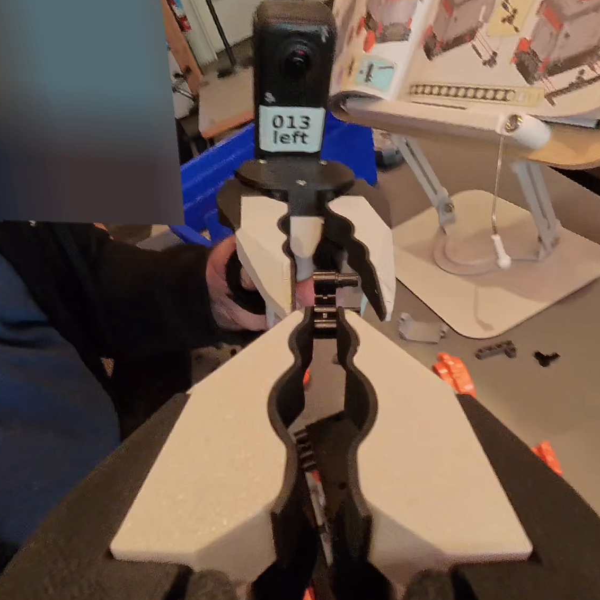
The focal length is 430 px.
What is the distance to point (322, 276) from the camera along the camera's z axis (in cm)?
14.6

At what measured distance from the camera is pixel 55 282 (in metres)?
0.393

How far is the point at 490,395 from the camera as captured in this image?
1.103 ft

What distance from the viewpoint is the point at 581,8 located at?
0.271 metres

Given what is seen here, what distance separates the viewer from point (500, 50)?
1.017ft

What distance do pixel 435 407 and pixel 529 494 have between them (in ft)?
0.081

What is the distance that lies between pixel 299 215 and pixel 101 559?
230mm

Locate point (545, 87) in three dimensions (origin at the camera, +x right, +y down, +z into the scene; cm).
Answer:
(15.5, -13.1, 28.1)

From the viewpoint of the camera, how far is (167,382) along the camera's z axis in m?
0.461

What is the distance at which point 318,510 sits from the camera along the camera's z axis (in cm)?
20.4

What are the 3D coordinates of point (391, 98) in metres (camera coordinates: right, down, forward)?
(0.079, -0.167, 0.384)

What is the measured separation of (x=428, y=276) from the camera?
0.468m

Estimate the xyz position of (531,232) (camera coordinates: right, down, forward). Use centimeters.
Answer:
(24.9, -6.9, 45.9)

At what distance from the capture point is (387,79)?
1.254 ft

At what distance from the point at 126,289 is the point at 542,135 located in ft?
1.159
